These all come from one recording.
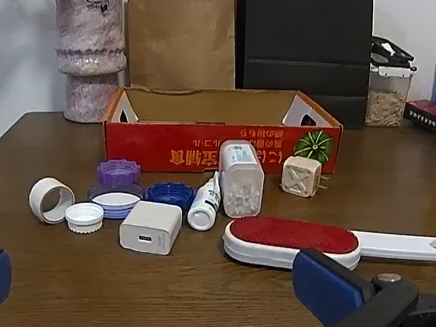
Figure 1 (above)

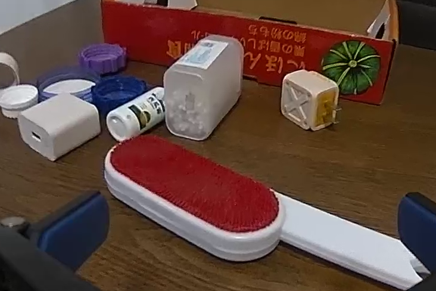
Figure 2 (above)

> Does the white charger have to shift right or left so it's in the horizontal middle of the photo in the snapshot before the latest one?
Right.
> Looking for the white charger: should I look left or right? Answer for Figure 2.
Left.
